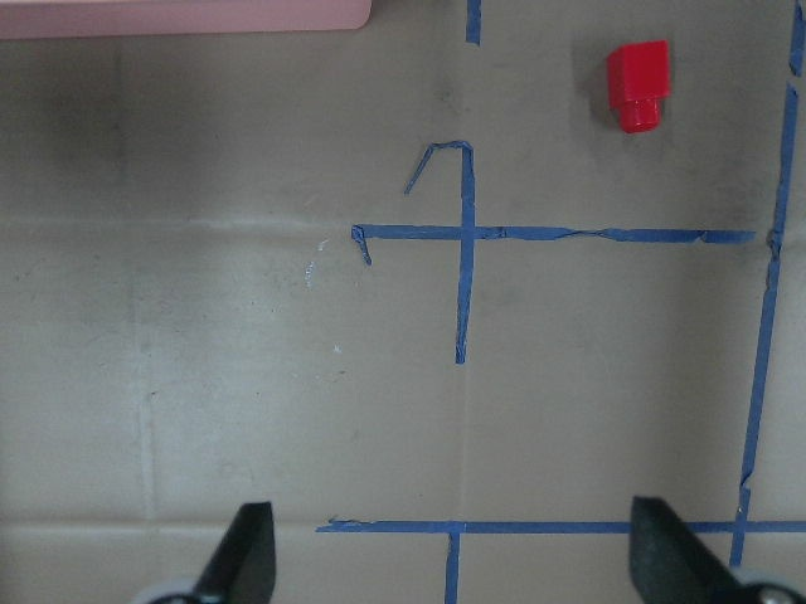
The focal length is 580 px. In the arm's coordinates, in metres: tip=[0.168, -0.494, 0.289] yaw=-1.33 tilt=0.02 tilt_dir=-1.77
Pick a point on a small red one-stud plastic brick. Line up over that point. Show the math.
Small red one-stud plastic brick: at (639, 84)
Spot straight below the gripper: (416, 338)
Offset right in the image ≈ 0.153 m
Offset up in the image ≈ 0.179 m
Image right, in the arm's axes = (cos(yaw), sin(yaw)) = (cos(-1.33), sin(-1.33)) = (0.238, -0.971)
Image up, in the arm's axes = (-sin(yaw), cos(yaw)) = (0.971, 0.238)
Move = offset right × image right + offset up × image up = 0.153 × (0.238, -0.971) + 0.179 × (0.971, 0.238) = (0.210, -0.106) m
Target = tip + move = (0.168, -0.494) + (0.210, -0.106) = (0.378, -0.600) m
Length of the move = √(0.210² + (-0.106)²) = 0.235 m
Lined up before moving (within 0.02 m)? 0.235 ≥ 0.02, so no
